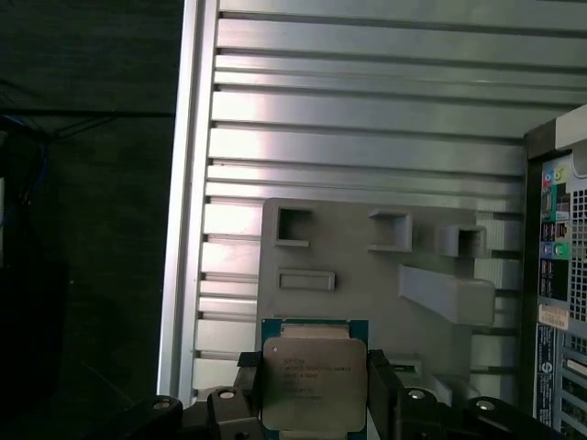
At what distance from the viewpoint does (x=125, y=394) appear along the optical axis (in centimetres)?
119.7

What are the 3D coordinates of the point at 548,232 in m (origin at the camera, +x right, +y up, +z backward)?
(0.246, -0.008, -0.346)

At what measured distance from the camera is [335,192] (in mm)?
379

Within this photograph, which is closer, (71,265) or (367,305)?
(367,305)

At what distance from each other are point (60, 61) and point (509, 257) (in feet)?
4.91

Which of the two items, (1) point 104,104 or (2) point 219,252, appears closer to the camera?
(2) point 219,252

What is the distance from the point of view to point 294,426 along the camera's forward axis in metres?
0.15

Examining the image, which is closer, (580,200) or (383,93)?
(580,200)

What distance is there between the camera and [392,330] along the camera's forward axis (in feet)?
1.20

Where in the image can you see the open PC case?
[559, 274]

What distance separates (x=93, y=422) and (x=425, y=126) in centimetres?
137.8

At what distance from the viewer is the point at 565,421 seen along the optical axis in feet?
1.12

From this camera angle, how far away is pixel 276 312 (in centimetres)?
36.4

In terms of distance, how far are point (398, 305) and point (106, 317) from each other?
1.14 m

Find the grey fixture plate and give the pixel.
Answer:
(367,292)

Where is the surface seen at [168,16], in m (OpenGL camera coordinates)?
(-0.434, 0.729, -1.269)

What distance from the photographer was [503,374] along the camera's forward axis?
369 mm

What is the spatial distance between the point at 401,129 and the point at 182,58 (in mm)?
244

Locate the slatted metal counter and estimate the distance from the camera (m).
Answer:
(367, 119), 0.381 m

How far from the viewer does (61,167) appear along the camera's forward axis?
1.24m
